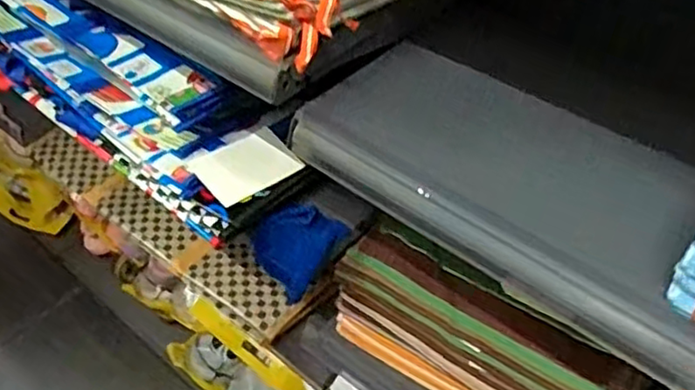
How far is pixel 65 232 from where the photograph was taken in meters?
1.713

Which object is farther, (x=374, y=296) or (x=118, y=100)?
(x=118, y=100)

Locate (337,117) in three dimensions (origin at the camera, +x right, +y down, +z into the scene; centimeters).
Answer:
(-0.9, -7.3, 61.9)

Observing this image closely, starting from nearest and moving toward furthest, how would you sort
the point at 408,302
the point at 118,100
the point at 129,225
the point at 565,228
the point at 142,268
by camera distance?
the point at 565,228
the point at 408,302
the point at 118,100
the point at 129,225
the point at 142,268

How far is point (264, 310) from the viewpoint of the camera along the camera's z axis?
100.8 centimetres

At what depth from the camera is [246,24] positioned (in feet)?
1.932

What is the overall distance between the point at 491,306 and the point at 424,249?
0.107 meters

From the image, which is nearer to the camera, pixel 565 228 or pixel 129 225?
pixel 565 228

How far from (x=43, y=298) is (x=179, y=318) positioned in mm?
577

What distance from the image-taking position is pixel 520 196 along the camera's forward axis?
2.044 ft

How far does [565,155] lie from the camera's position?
62.0 cm

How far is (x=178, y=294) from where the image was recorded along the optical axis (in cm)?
141.1

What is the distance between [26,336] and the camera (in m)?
1.745

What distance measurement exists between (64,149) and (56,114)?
14.87 inches

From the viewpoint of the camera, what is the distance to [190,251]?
109.9 cm

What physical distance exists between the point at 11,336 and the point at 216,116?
124.5 centimetres

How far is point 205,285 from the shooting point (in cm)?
105.0

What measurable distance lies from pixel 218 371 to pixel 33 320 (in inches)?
30.49

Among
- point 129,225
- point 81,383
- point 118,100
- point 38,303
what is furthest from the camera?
point 38,303

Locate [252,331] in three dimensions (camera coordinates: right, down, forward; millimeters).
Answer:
(-142, 205, 983)

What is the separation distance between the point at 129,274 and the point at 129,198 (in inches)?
13.21

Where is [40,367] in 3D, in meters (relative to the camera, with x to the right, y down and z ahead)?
(-0.794, 0.447, 1.702)

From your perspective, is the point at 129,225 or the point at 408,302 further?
the point at 129,225
